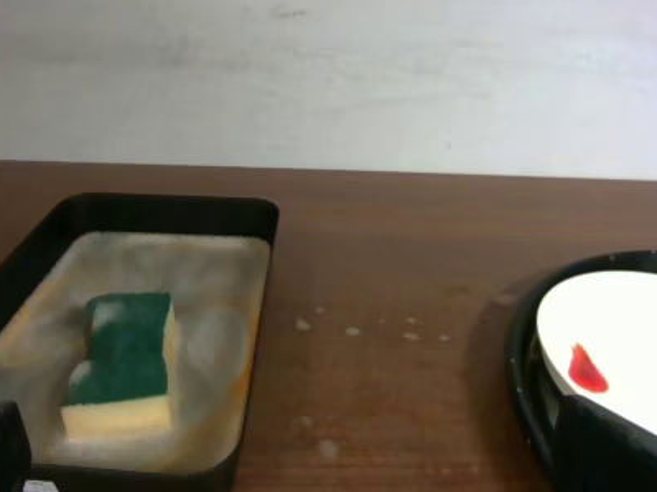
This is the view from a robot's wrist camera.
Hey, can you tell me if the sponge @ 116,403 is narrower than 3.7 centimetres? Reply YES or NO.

NO

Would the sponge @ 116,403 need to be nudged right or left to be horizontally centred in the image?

right

